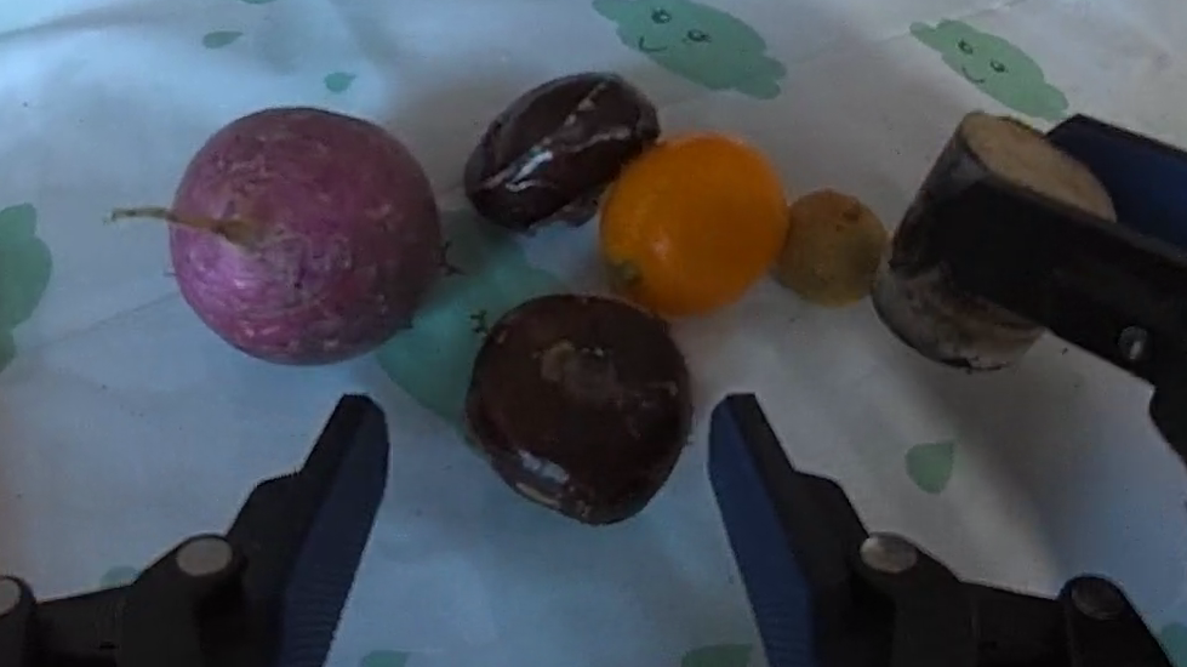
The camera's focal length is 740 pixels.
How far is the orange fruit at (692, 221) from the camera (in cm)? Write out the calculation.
Actual size ≈ 3.5 cm
Edge pixels: (658, 144), (729, 304)
Size in pixels = √((729 - 658)² + (304 - 144)²) = 175 px
Depth = focal length × actual size / size in pixels = 740 × 3.5 / 175 = 14.8 cm
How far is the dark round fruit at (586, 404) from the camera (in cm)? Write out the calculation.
Actual size ≈ 3.8 cm
Edge pixels: (480, 351), (681, 451)
Size in pixels = √((681 - 480)² + (451 - 351)²) = 225 px
Depth = focal length × actual size / size in pixels = 740 × 3.8 / 225 = 12.5 cm
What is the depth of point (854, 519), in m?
0.08
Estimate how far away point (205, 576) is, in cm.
6.7
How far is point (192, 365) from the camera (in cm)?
14.2
